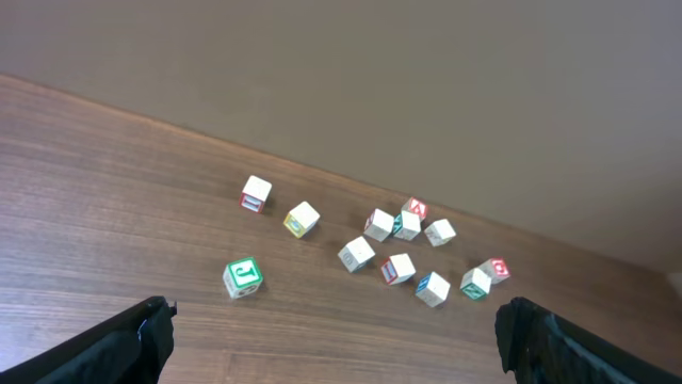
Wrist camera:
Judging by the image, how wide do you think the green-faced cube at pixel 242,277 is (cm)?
4.0
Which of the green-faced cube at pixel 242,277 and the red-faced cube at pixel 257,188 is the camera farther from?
red-faced cube
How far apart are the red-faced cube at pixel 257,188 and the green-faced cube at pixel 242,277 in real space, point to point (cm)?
12.1
